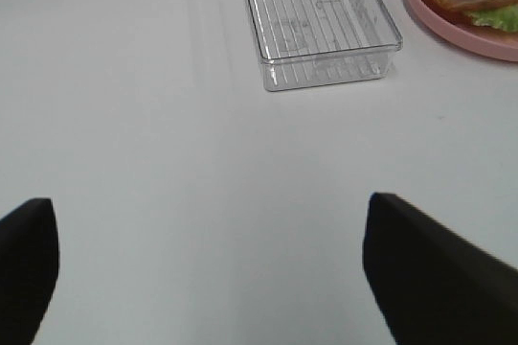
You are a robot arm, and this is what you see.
left/right distance from the fingertips to the plate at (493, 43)
Just about 27.9 cm right.
How far does the arm still need to advance before the fingertips are even with the plate?
The plate is 34.7 cm ahead.
